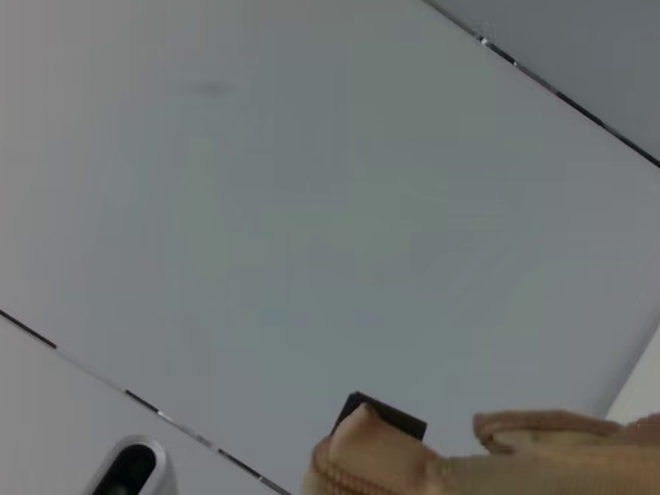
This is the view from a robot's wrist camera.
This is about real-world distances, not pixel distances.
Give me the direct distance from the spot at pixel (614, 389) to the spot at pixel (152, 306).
approx. 392 mm
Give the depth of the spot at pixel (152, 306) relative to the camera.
approx. 717 mm
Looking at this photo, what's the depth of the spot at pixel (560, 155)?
approx. 761 mm
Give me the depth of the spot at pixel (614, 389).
approx. 761 mm
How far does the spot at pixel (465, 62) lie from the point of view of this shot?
approx. 754 mm
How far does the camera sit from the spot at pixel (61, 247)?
approx. 710 mm
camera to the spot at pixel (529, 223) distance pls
approx. 756 mm
